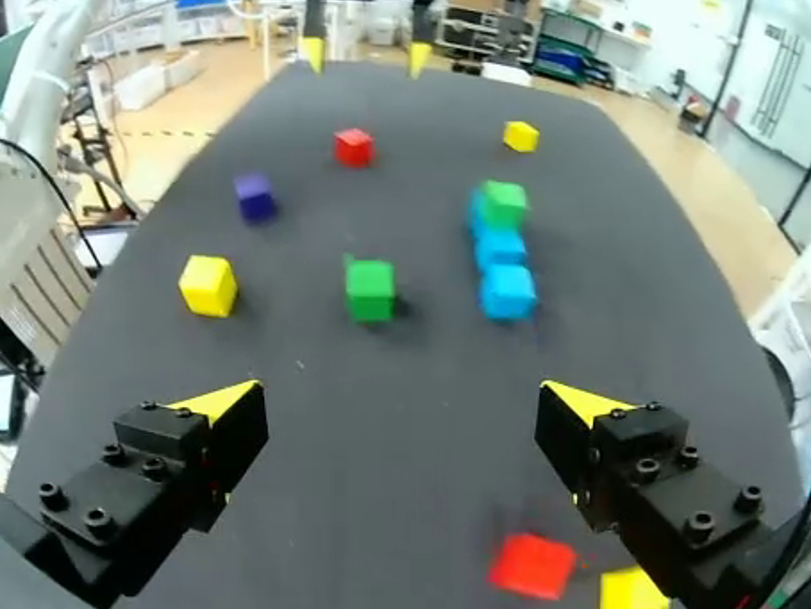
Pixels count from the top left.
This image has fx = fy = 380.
<question>If the small blue cube located at (508,299) were moved slightly leftward in the frame, would it get farther from the green cube located at (370,281) in the image?</question>
<answer>no</answer>
<question>Moving straight at a fixed speed, which of the green cube located at (370,281) or the red cube located at (354,143) would take the camera fewer seconds to touch?</question>
<answer>the green cube</answer>
<question>Would a right-to-left scan of this photo reach the yellow cube located at (208,284) before the small blue cube located at (508,299)?</question>
<answer>no</answer>
<question>If the image were flipped vertically, which would be further left, the yellow cube located at (208,284) or the green cube located at (370,281)?</question>
<answer>the yellow cube</answer>
